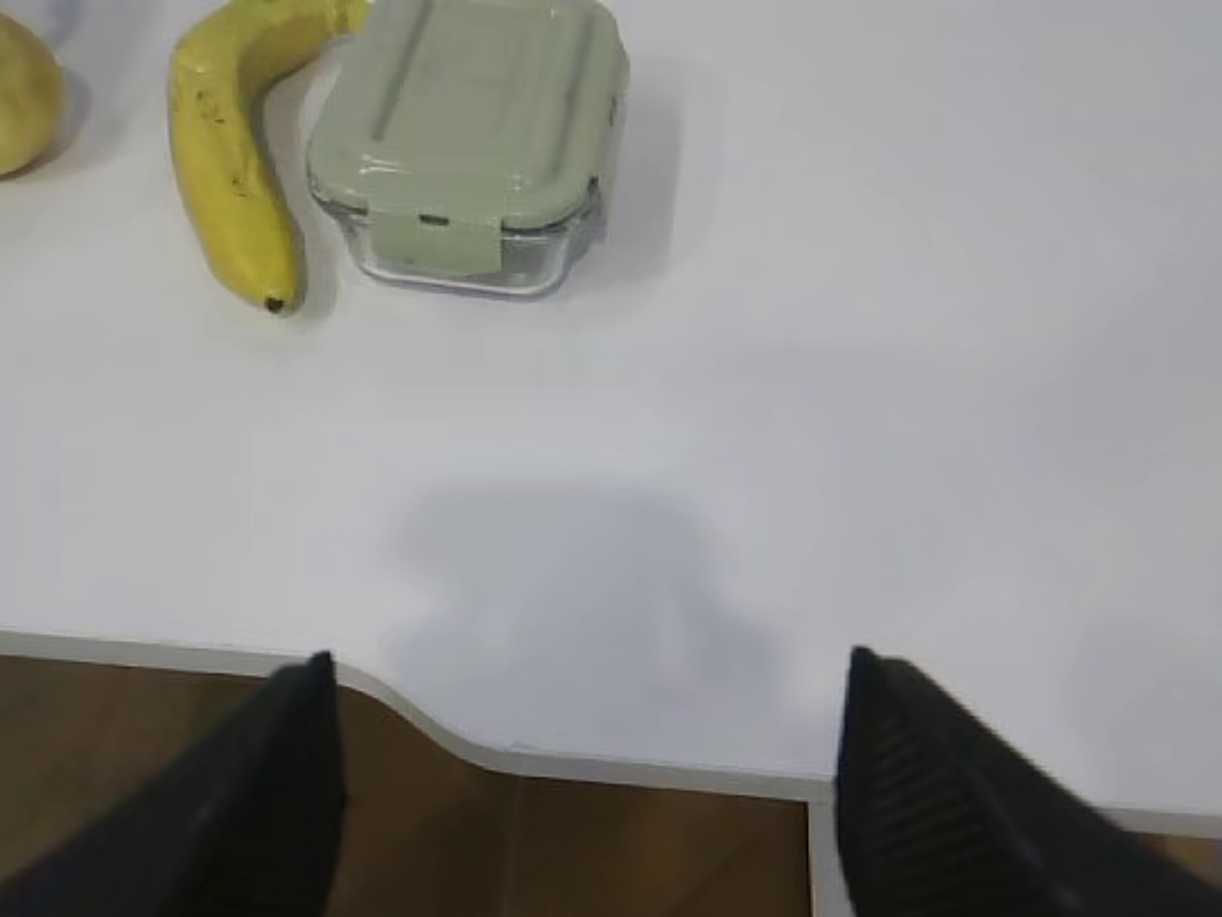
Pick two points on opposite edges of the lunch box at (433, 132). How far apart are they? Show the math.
Physical size ≈ 11.1 cm
Edges: (317, 117), (615, 157)
Apparent size = √((615 − 317)² + (157 − 117)²) = 301 px
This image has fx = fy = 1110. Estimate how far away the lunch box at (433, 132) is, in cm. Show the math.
Depth = focal length × physical size ÷ apparent size = 1110 × 11.1 ÷ 301 = 40.9 cm
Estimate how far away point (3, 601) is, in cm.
35.5
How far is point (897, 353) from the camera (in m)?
0.43
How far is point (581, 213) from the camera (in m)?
0.40
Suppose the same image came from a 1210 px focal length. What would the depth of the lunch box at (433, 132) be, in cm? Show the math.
Depth = focal length × physical size ÷ apparent size = 1210 × 11.1 ÷ 301 = 44.6 cm
